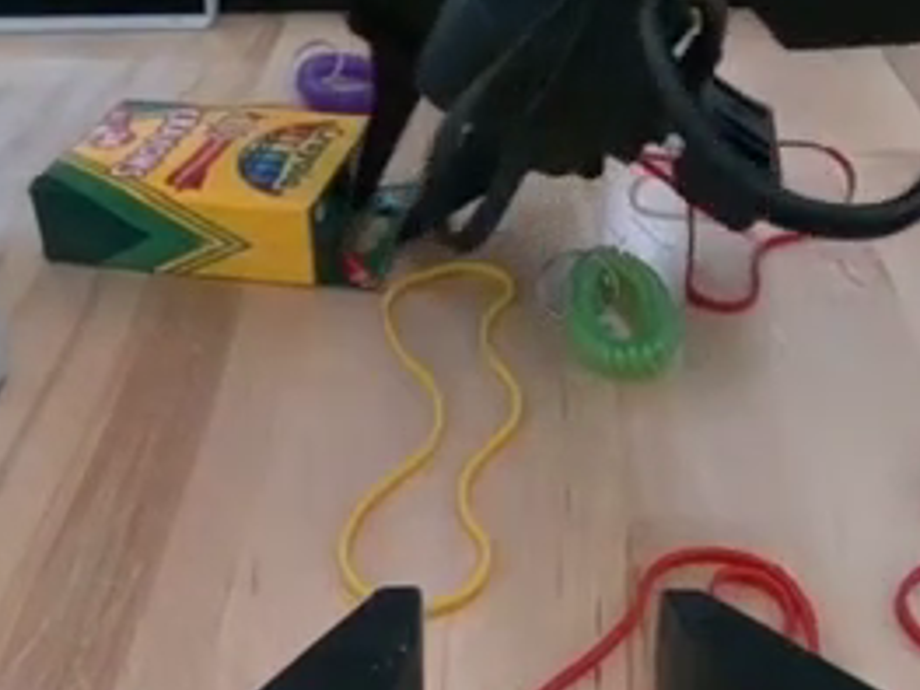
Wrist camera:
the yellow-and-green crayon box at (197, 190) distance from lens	35.8 centimeters
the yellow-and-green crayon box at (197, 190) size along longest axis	10.2 centimeters
